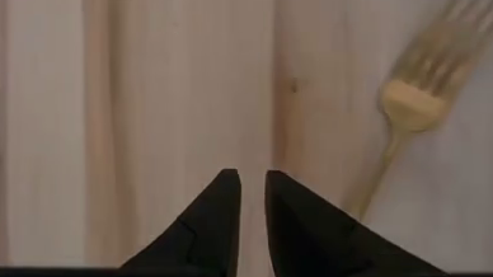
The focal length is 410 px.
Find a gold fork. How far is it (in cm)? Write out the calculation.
Position in the image: (436, 62)
Edges: (387, 81), (444, 117)
Span in the image = sqrt((444 - 387)^2 + (117 - 81)^2) = 67 px
True span: about 2.9 cm
Depth = focal length * true span / span in the image = 410 * 2.9 / 67 = 17.7 cm
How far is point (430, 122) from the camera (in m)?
0.18
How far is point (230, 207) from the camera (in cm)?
8.1
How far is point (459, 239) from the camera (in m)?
0.18
